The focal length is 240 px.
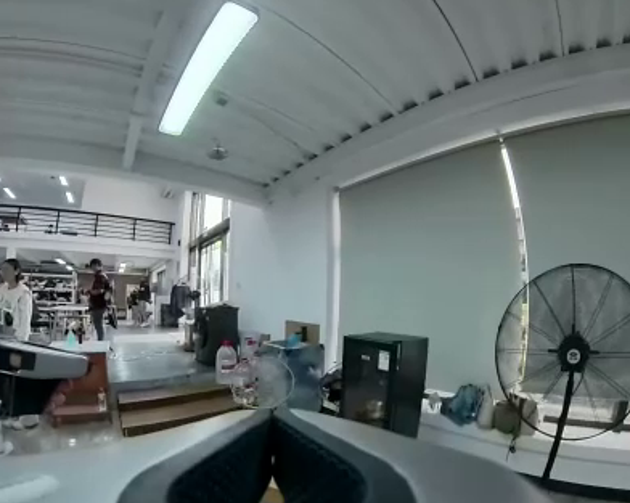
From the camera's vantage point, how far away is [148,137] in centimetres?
201.4

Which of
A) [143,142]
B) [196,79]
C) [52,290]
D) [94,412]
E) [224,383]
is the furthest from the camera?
[52,290]

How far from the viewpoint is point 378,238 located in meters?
2.490

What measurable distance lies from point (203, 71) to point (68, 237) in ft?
24.464

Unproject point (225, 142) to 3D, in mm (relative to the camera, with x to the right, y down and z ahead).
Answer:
(-895, -1178, 2386)

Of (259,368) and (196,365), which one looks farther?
(196,365)

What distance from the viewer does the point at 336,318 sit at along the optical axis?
264.6 cm

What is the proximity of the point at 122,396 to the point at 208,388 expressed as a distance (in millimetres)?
968

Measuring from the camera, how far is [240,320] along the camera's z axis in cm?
379.3

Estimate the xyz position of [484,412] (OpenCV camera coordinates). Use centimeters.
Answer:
(126.6, 107.1, 137.4)

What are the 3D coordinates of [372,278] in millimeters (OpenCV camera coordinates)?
(580, 267, 2464)

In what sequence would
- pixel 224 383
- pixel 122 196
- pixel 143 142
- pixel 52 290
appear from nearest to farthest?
pixel 143 142 → pixel 224 383 → pixel 52 290 → pixel 122 196

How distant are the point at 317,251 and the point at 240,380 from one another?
1.703 metres

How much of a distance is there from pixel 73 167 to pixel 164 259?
227.82 inches

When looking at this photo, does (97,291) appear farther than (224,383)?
Yes

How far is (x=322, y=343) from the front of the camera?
8.253 ft

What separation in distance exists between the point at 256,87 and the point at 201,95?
21.53 inches

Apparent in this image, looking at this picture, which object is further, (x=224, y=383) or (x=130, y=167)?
(x=224, y=383)

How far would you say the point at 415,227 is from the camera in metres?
2.238

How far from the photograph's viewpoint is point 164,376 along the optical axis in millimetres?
2268

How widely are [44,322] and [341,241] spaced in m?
5.362

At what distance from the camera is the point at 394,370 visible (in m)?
1.188

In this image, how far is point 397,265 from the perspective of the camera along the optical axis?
2303mm
